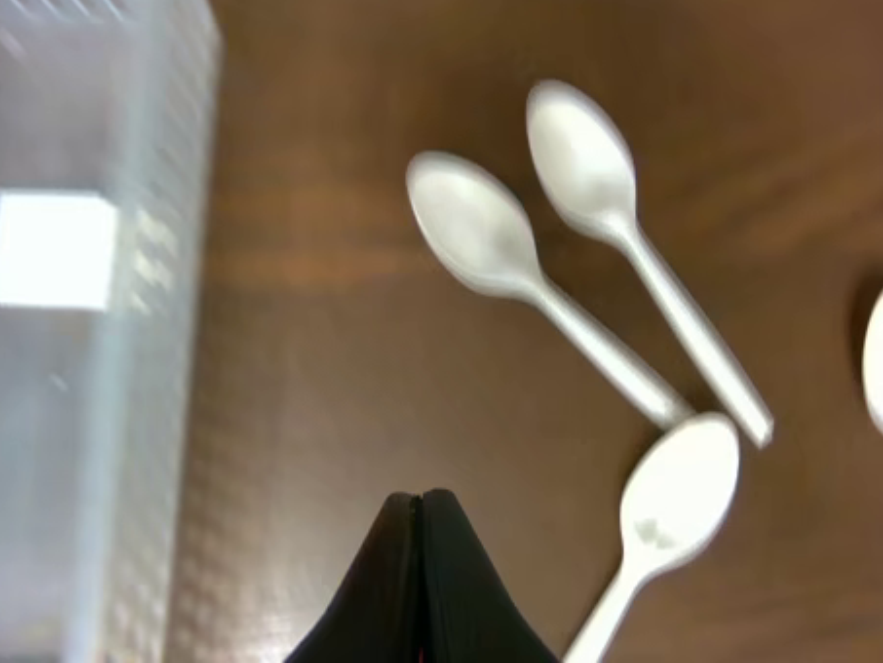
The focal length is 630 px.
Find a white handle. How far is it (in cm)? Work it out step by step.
Location: (634, 379)
Edges: (533, 286), (678, 420)
Apparent size = sqrt((678 - 533)^2 + (420 - 286)^2) = 197 px
True size ≈ 8.1 cm
Distance = focal length * true size / apparent size = 630 * 8.1 / 197 = 25.9 cm
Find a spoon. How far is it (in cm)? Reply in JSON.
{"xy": [581, 156], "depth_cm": 27.0}
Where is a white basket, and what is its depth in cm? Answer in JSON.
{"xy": [0, 77], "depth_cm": 27.5}
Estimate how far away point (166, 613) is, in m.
0.251
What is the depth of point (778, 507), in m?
0.256
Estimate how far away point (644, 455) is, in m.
0.259
